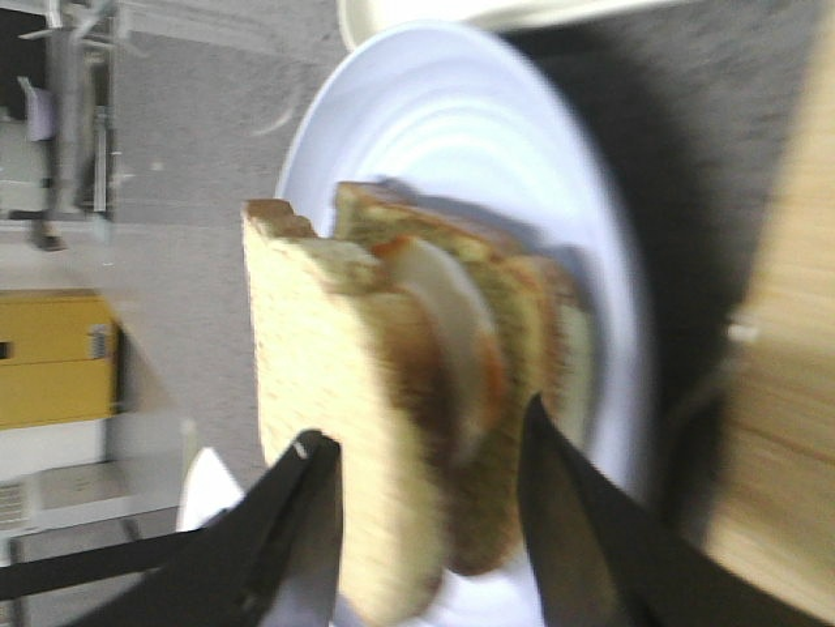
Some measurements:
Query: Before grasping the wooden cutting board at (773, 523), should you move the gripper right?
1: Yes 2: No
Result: 1
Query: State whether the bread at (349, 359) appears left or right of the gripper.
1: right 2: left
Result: 2
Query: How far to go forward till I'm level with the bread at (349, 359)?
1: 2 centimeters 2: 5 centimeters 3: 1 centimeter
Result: 2
